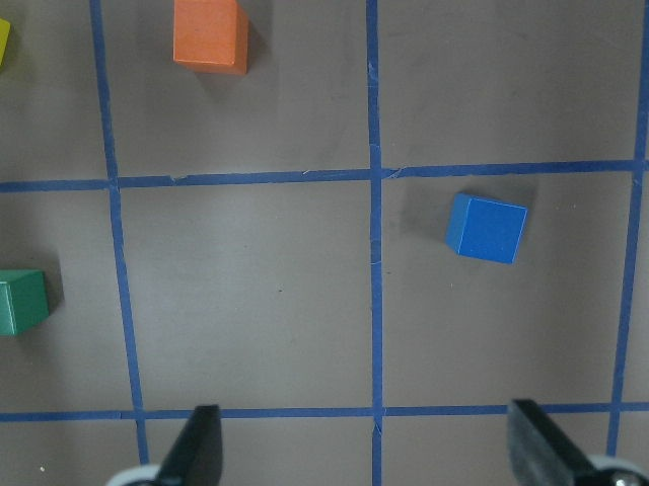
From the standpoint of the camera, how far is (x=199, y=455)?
0.12 m

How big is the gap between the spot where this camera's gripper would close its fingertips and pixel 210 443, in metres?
0.05

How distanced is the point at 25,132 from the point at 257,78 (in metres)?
0.22

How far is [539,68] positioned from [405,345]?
11.09 inches

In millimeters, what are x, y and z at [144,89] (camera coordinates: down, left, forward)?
(-139, 164, 425)

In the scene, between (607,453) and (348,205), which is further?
(607,453)

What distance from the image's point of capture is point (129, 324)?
18.44 inches

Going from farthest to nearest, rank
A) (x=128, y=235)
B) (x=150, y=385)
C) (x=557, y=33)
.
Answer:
(x=150, y=385) → (x=128, y=235) → (x=557, y=33)

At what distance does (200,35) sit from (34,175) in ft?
0.71

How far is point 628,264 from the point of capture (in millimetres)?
442

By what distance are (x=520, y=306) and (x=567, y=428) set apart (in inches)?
5.57

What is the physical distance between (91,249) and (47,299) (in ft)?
0.23

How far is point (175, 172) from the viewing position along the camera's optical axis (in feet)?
1.44

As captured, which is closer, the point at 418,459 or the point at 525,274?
the point at 525,274

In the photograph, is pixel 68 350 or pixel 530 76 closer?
pixel 530 76

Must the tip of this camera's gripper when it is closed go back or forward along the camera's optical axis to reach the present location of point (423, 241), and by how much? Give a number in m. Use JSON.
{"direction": "forward", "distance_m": 0.283}

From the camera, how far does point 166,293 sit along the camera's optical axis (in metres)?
0.46

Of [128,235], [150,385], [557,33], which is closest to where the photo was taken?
[557,33]

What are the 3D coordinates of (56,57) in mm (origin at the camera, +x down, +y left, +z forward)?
(-168, 243, 422)

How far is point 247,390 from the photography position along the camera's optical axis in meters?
0.48

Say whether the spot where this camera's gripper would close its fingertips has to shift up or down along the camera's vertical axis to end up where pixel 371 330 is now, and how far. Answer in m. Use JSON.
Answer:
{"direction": "down", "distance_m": 0.028}

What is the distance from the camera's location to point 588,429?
47.5 cm

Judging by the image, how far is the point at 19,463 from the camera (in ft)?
1.65

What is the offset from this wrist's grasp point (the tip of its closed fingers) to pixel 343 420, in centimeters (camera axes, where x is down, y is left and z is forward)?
(12.4, -0.5, 32.1)

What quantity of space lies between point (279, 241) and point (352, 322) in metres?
0.11

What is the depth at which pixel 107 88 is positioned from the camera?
0.43 m

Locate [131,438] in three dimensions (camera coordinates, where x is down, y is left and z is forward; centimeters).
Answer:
(20.5, 20.4, 49.2)
